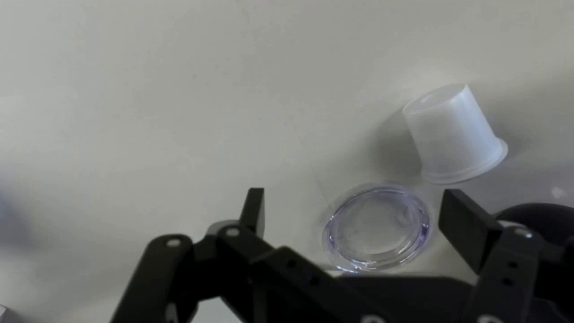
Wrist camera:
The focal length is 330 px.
To land on the white tub near (453, 134), should the lid move up or down on screen? Up.
Given a 2 in finger opening, is the lid too wide? Yes.
Which way must the lid move to be centred horizontally in the photo, right or left? Left.
